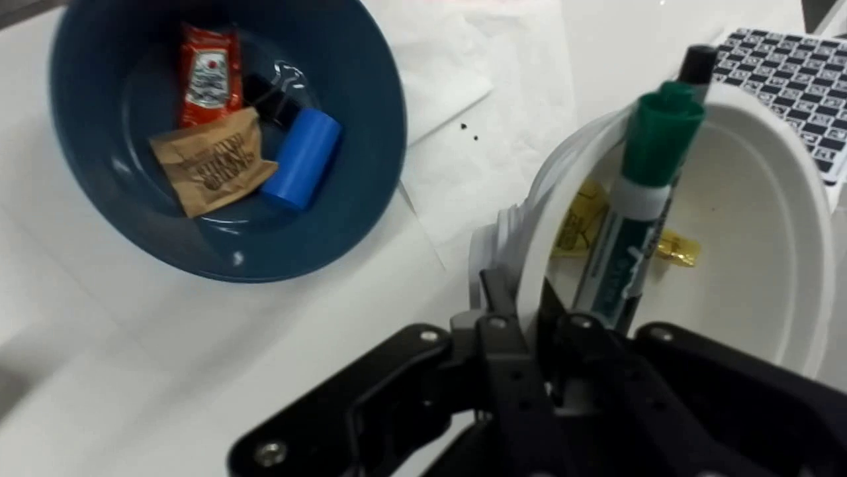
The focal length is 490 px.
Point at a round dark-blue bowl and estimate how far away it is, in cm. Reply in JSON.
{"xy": [254, 242], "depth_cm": 27.9}
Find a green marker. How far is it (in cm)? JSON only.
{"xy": [666, 120], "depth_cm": 13.4}
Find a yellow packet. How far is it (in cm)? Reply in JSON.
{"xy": [677, 249], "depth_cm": 22.6}
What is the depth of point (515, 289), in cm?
14.7
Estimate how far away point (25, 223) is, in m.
0.24
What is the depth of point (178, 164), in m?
0.27
